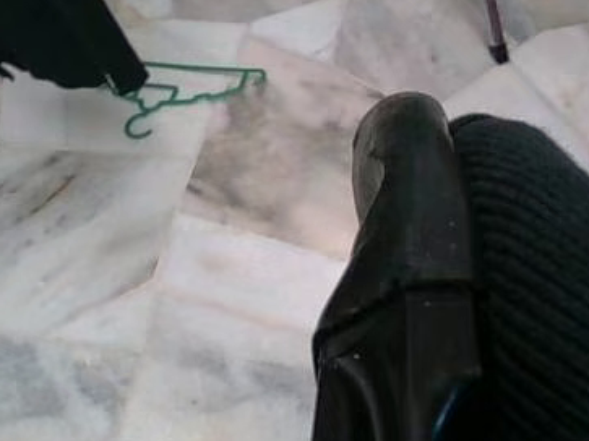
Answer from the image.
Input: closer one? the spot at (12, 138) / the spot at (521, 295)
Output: spot at (521, 295)
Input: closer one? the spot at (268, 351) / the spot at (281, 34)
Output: spot at (268, 351)
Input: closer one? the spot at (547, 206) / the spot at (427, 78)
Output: spot at (547, 206)
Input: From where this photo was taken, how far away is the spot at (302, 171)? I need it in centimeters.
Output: 102.2
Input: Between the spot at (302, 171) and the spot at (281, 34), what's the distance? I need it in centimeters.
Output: 30.7
